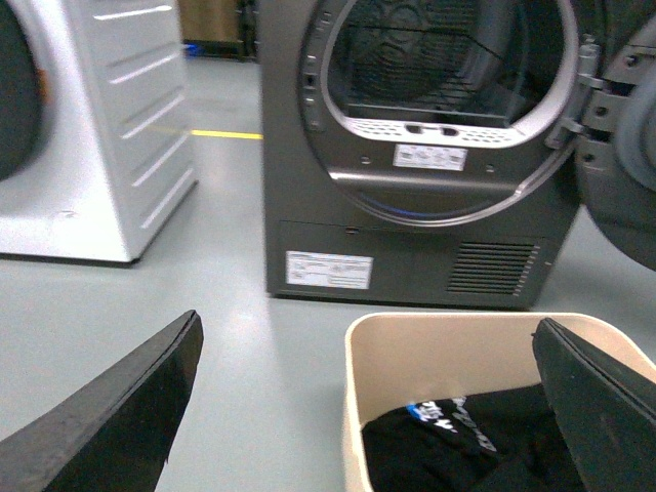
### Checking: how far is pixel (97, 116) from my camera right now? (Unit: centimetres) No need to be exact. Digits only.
80

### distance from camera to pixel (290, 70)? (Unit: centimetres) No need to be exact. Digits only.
66

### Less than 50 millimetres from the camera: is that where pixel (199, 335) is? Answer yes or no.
no

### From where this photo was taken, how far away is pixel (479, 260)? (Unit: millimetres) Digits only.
836

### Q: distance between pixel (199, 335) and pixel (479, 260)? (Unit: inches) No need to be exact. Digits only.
32

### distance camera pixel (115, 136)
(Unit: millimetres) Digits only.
863

